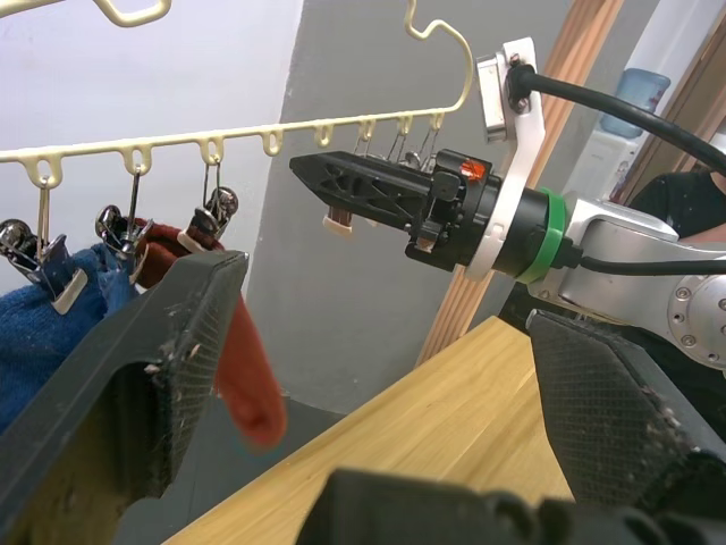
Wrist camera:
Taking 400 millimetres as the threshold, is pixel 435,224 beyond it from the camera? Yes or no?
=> no
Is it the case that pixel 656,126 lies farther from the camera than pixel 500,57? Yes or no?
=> no
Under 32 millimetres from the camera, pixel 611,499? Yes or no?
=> no
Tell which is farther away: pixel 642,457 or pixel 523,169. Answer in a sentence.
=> Pixel 523,169 is the more distant one.
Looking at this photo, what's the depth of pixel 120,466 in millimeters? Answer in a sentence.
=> It's 65 millimetres away.
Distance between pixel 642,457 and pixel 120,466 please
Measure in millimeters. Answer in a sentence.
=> It comes to 79 millimetres.
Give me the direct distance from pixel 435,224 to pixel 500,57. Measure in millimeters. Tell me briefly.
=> Approximately 79 millimetres.
